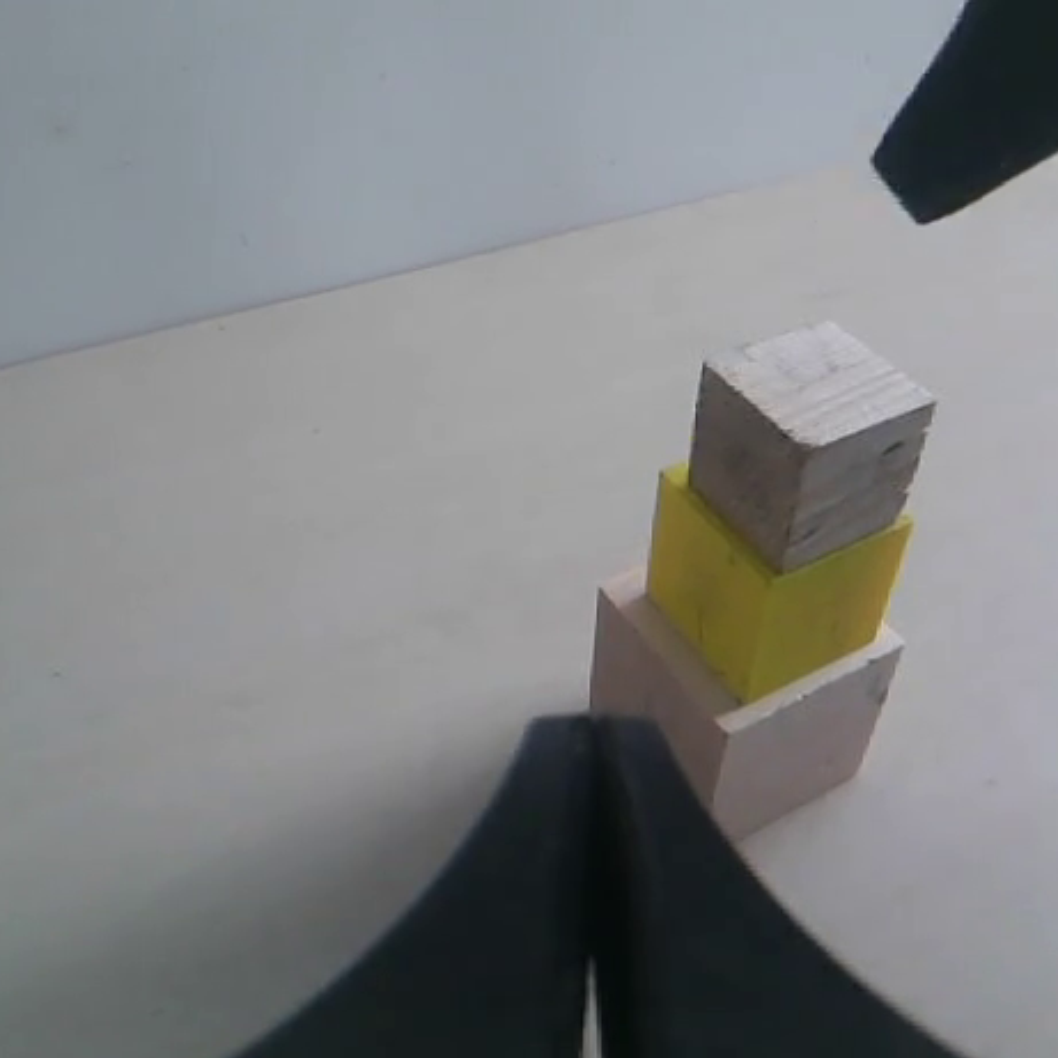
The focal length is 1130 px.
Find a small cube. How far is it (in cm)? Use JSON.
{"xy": [808, 425], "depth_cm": 31.1}
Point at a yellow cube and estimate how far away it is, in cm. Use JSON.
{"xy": [767, 629], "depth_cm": 35.2}
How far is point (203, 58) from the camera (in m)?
0.574
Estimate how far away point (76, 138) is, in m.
0.566
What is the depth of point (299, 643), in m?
0.486
